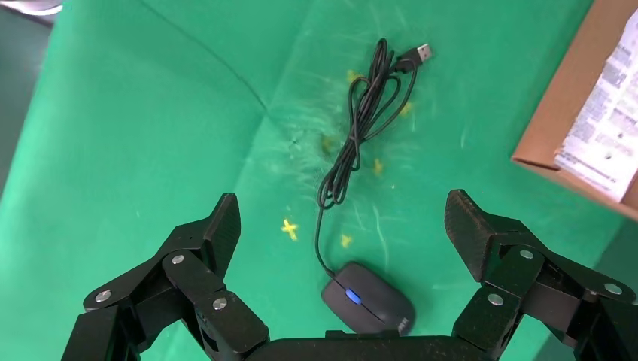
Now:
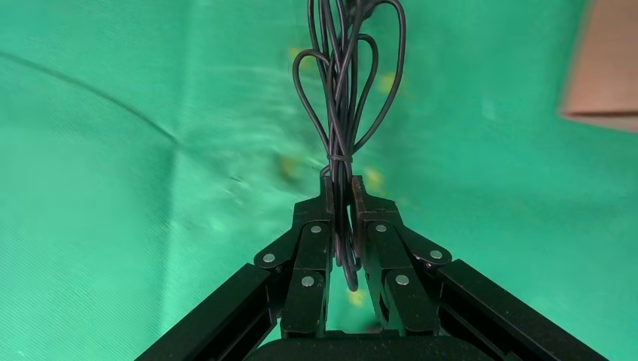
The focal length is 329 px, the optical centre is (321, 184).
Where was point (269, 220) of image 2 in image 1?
[306, 174]
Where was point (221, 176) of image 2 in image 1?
[286, 138]
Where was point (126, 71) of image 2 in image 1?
[251, 61]
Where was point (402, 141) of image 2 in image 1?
[401, 146]
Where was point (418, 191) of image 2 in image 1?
[403, 182]
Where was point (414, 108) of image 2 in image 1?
[414, 128]
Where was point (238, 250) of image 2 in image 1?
[283, 187]
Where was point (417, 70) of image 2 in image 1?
[422, 104]
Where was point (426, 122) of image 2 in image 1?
[420, 139]
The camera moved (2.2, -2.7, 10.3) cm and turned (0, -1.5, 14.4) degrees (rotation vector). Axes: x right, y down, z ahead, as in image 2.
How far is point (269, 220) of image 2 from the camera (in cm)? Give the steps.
Match in image 1: (306, 174)
Lens distortion: small
With the camera's turn undone = (306, 174) rotated by (0, 1.5, -14.4) degrees = (313, 177)
Parallax in x = 313 - 269 = 44 px
Pixels from centre = 313 - 321 = -8 px
Depth = (focal length × move right - pixels from centre × move ahead) / parallax = (329 × 2.2 - (-8) × 10.3) / 44 = (723.8 - (-82.4)) / 44 = 806.2 / 44 = 18.3 cm
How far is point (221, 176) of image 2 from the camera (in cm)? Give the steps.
Match in image 1: (286, 138)
Lens distortion: small
With the camera's turn undone = (286, 138) rotated by (0, 1.5, -14.4) degrees = (284, 147)
Parallax in x = 284 - 221 = 63 px
Pixels from centre = 284 - 321 = -37 px
Depth = (focal length × move right - pixels from centre × move ahead) / parallax = (329 × 2.2 - (-37) × 10.3) / 63 = (723.8 - (-381.1)) / 63 = 1104.9 / 63 = 17.5 cm
